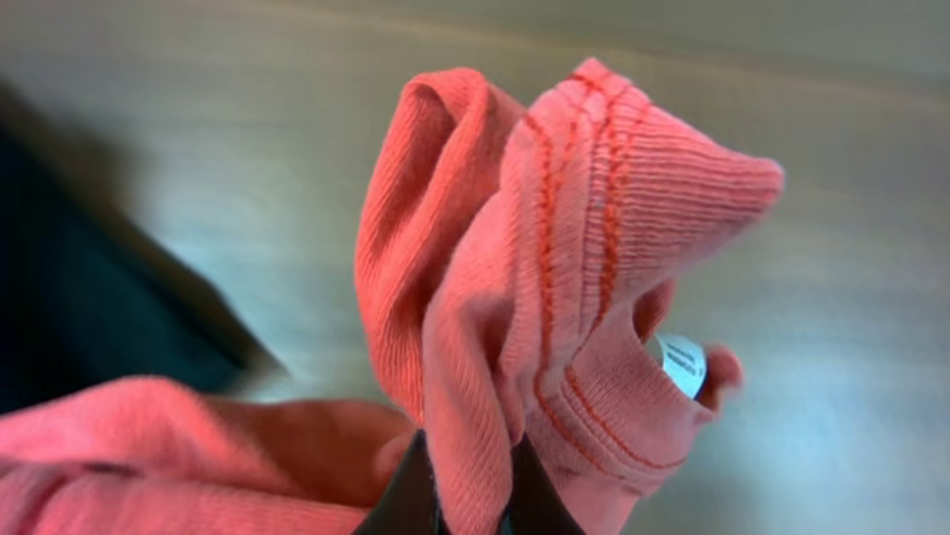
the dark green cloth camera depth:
242 millimetres.
